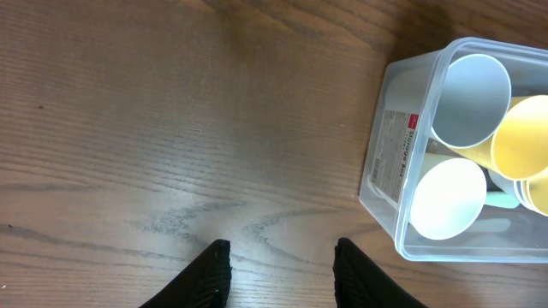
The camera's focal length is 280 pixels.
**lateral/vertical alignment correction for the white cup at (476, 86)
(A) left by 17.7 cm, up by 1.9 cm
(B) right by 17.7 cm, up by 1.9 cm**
B

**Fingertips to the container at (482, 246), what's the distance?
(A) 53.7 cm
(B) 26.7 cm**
B

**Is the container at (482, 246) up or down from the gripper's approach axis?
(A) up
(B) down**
B

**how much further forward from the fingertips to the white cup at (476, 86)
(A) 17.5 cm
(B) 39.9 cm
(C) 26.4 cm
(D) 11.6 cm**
A

